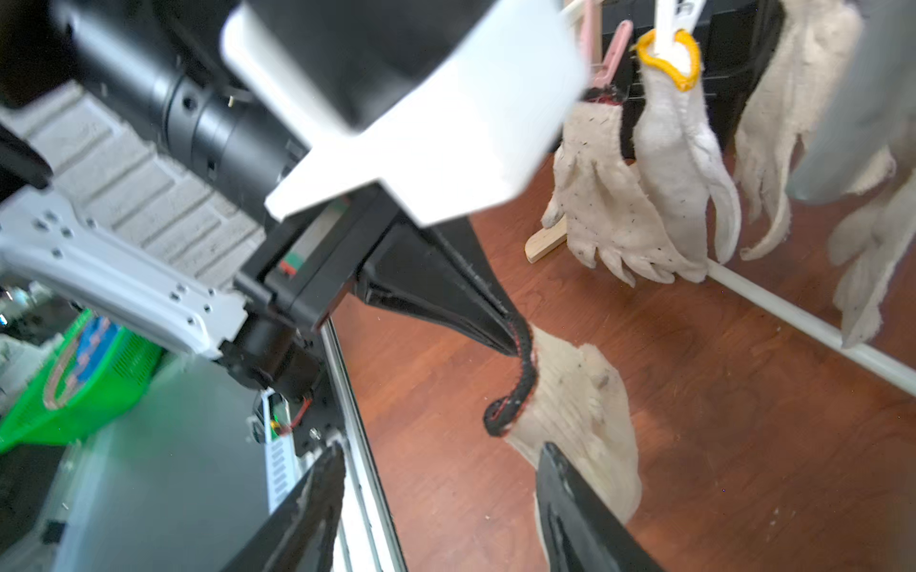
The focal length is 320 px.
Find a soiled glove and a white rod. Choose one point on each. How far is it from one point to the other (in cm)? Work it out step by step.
Soiled glove: pixel (679, 153), depth ~ 24.8 cm
White rod: pixel (752, 291), depth ~ 28.9 cm
Difference in the image plane ~ 13.9 cm
Depth difference = 28.9 - 24.8 = 4.1 cm
Straight-line distance = sqrt(difference in the image plane**2 + depth difference**2) = sqrt(13.9**2 + 4.1**2) = 14.5 cm
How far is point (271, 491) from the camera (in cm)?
40.1
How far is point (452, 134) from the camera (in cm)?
5.6
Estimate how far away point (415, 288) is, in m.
0.13
